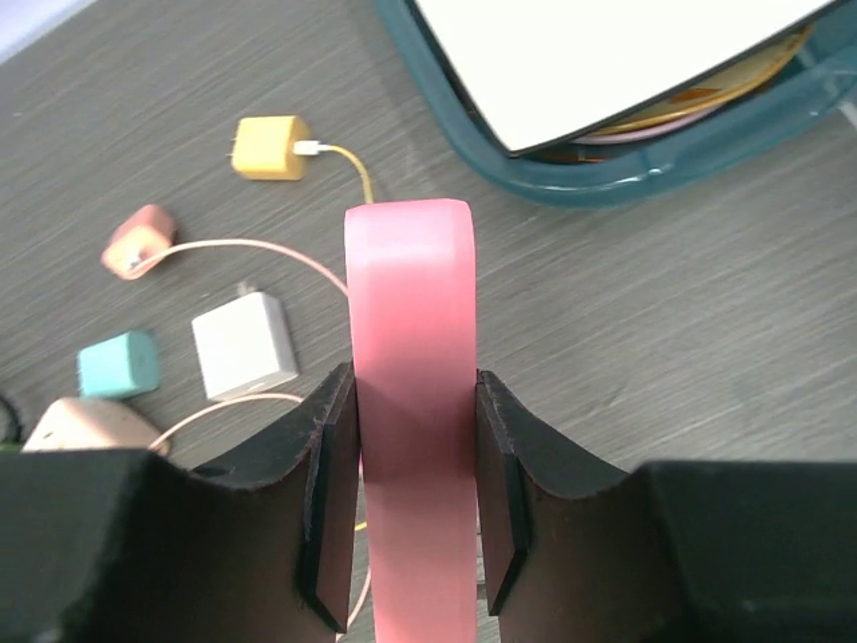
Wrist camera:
Sweeping your eyes across from the right edge, would the white charger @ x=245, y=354 be seen before or after the midpoint?

after

If you cut the photo in half but wanted to keep the white charger, which half would you throw away, left or right?

right

